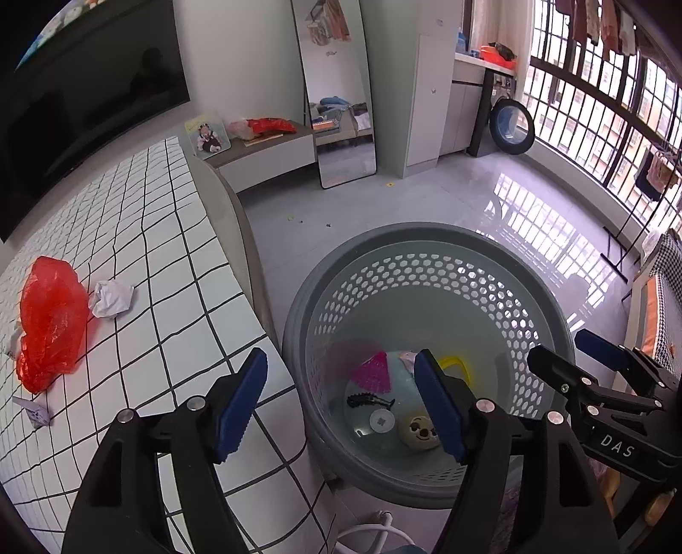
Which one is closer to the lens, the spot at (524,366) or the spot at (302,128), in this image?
spot at (524,366)

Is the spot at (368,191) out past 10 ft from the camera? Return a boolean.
False

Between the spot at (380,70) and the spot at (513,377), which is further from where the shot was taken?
spot at (380,70)

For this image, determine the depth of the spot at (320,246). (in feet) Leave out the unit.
4.0

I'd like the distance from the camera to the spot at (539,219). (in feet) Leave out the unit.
4.7

